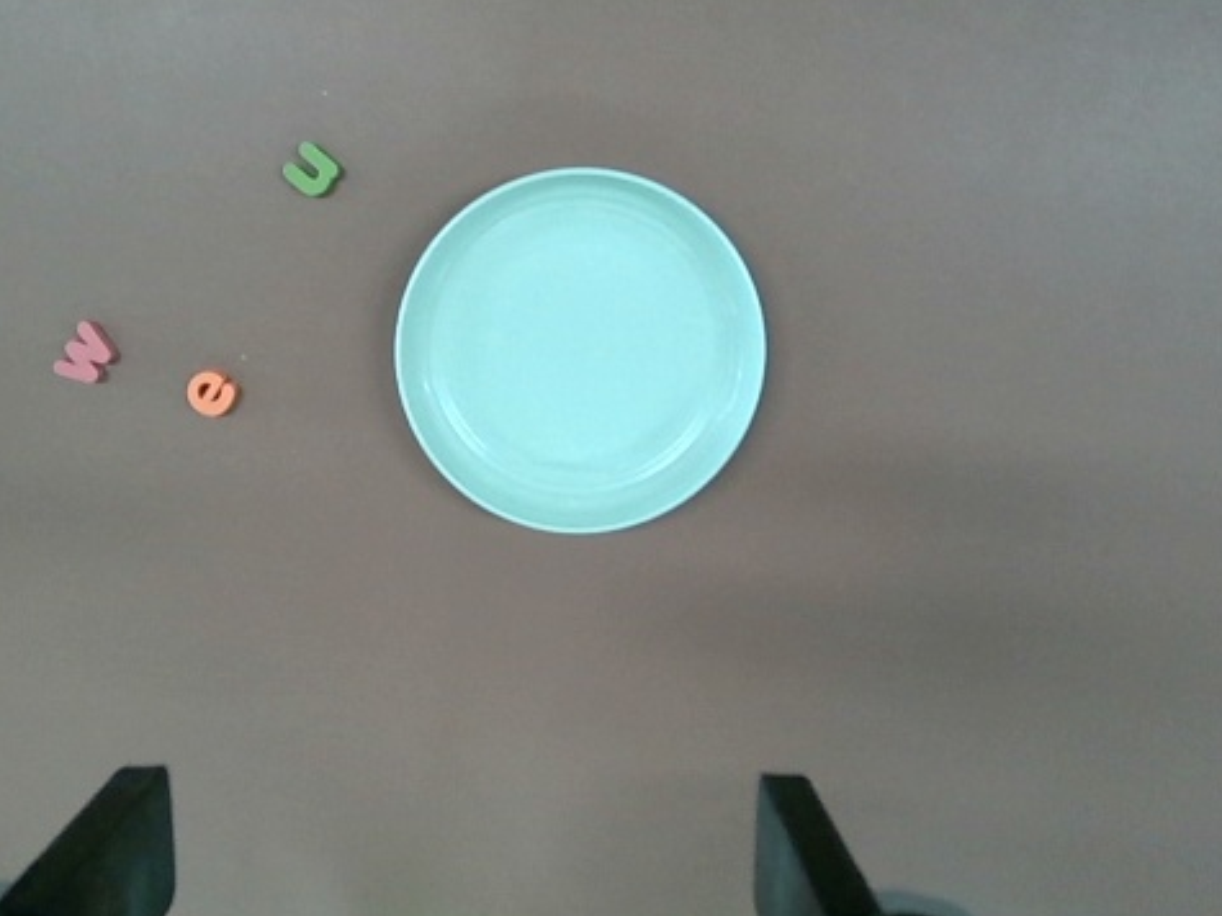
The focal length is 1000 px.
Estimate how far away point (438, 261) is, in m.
0.526
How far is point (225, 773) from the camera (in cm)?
62.9
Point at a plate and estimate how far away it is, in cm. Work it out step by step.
Pixel: (580, 338)
Edges: (397, 349), (765, 349)
Apparent span = 765 - 397 = 368 px
Physical span ~ 19.7 cm
Distance from the camera = focal length * physical span / apparent span = 1000 * 19.7 / 368 = 53.5 cm
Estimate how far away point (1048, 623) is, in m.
0.585
